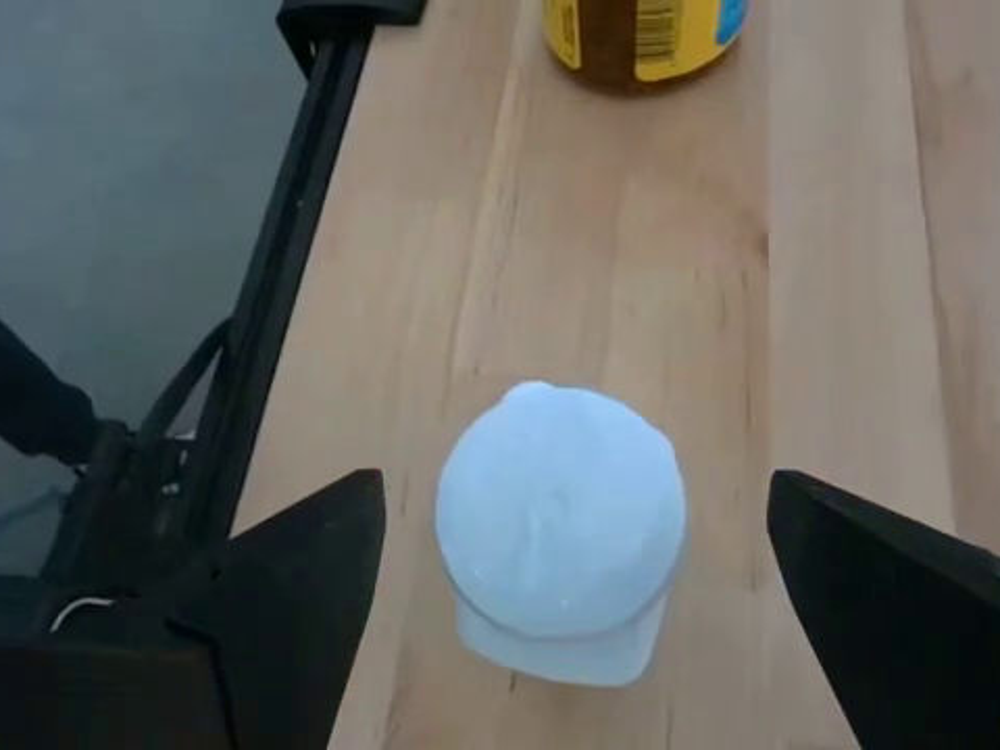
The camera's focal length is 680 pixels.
- Estimate how far the white cap @ (x=559, y=490) sits to the left or right of the gripper tips. Tell me briefly.
- Probably 0.4 cm left.
- I want to know how far the white cap @ (x=559, y=490) is from the camera. Tell me briefly.
- Roughly 10.5 cm.
